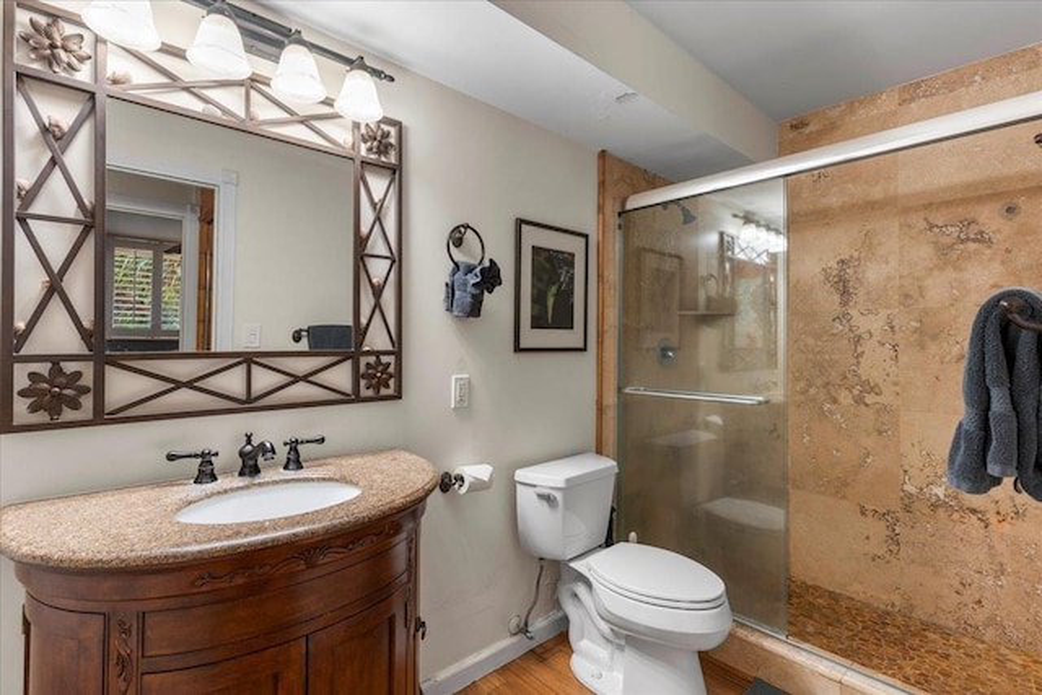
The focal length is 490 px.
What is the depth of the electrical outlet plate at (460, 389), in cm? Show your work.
Opposite edges: (460, 374), (459, 409)
Physical size ≈ 13.2 cm
Apparent size = sqrt((460 - 459)^2 + (409 - 374)^2) = 35 px
Distance = focal length * physical size / apparent size = 490 * 13.2 / 35 = 184.8 cm
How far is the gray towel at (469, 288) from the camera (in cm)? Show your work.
Opposite edges: (467, 261), (467, 318)
Physical size ≈ 20.3 cm
Apparent size = 318 - 261 = 57 px
Distance = focal length * physical size / apparent size = 490 * 20.3 / 57 = 174.5 cm
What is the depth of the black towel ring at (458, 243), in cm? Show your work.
Opposite edges: (457, 224), (457, 264)
Physical size ≈ 15.1 cm
Apparent size = 264 - 224 = 40 px
Distance = focal length * physical size / apparent size = 490 * 15.1 / 40 = 185.0 cm
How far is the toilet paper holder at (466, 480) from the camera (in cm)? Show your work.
Opposite edges: (438, 486), (493, 471)
Physical size ≈ 20.6 cm
Apparent size = sqrt((493 - 438)^2 + (486 - 471)^2) = 57 px
Distance = focal length * physical size / apparent size = 490 * 20.6 / 57 = 177.1 cm
